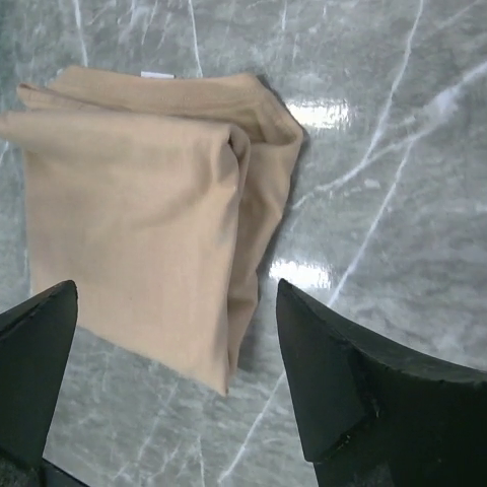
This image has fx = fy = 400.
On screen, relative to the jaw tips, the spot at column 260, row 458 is lower.
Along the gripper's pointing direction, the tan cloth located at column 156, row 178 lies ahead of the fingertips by 13.7 centimetres.
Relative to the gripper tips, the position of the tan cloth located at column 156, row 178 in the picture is higher.
